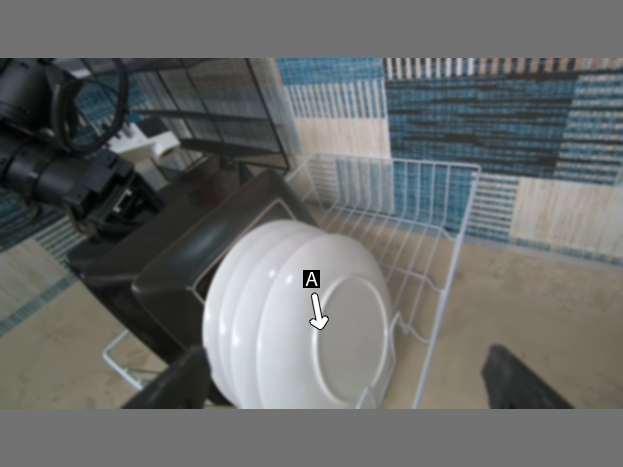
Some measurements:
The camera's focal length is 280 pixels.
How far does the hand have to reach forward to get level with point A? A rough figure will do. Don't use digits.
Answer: twelve centimetres
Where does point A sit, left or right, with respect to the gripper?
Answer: left
